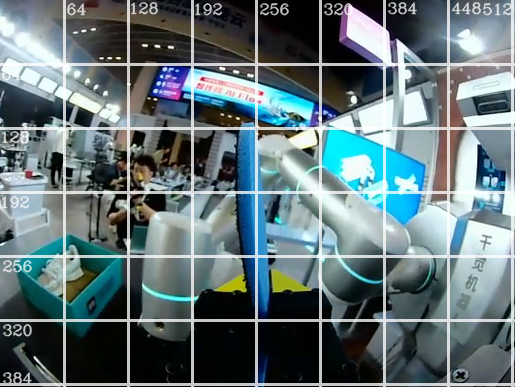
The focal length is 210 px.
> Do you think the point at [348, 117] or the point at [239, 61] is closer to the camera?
the point at [348, 117]
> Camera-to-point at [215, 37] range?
around 4.11 meters
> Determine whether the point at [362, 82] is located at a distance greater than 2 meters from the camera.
yes
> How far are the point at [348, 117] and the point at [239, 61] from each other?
around 3.81 meters
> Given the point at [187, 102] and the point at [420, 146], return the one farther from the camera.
the point at [187, 102]
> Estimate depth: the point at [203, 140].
around 6.74 meters
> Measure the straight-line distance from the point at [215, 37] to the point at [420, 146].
around 5.22 meters
